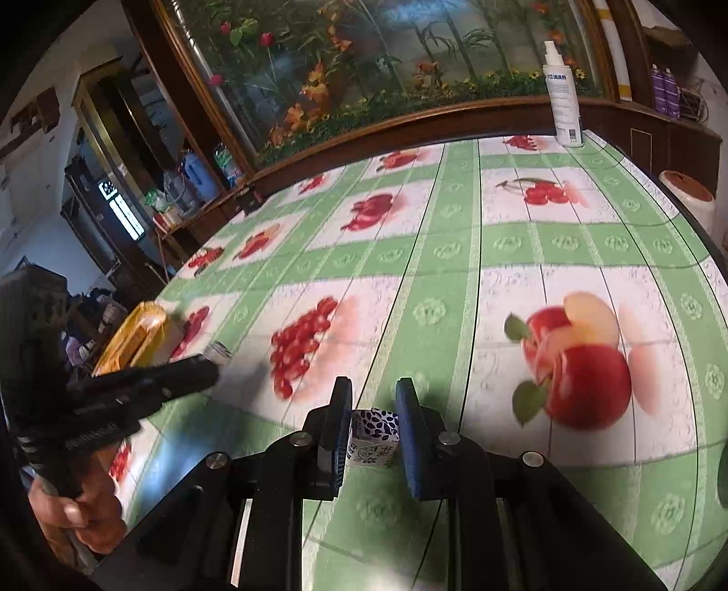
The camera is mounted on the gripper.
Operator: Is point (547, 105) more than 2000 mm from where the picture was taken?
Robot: No
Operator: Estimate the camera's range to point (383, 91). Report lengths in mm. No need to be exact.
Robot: 916
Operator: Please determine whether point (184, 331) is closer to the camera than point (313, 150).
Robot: Yes
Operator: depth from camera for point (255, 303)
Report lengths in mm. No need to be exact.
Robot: 283
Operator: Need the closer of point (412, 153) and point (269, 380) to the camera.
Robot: point (269, 380)
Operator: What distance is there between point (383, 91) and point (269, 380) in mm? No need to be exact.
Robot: 1236
